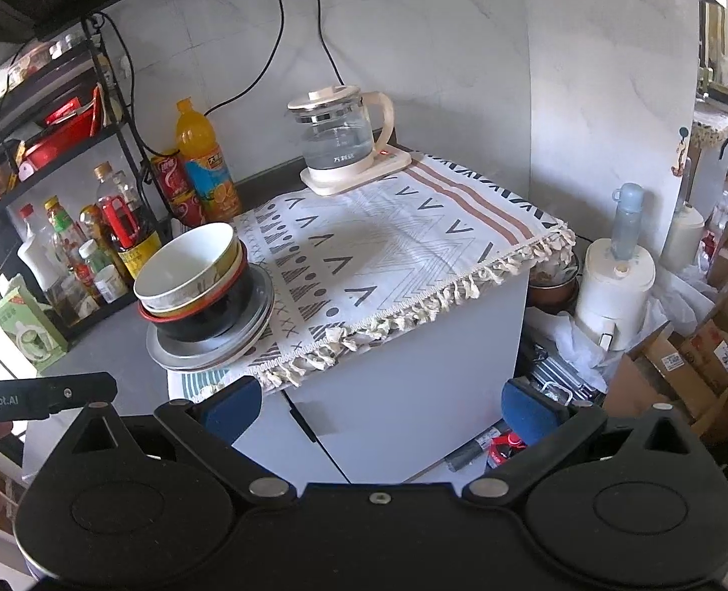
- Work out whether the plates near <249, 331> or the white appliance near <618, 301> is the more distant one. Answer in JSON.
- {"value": "white appliance"}
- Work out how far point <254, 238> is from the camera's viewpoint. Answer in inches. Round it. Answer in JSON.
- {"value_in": 27}
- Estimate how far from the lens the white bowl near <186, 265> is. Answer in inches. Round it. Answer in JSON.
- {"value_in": 20}
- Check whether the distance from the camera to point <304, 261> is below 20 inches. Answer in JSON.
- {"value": false}
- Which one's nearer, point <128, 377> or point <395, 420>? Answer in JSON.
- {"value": "point <128, 377>"}
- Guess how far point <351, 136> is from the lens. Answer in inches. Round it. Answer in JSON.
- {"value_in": 28}
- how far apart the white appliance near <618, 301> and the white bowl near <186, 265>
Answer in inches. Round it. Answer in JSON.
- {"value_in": 37}
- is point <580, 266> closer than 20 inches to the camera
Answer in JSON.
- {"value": false}
